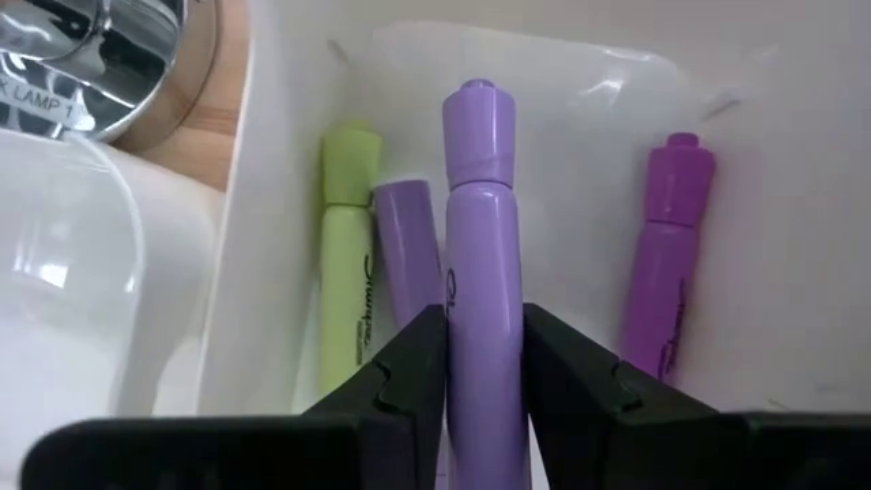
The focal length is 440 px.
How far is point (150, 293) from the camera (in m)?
0.083
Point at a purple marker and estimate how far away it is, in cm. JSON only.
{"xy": [482, 259], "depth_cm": 9.3}
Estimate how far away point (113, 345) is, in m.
0.163
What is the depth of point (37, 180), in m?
0.165
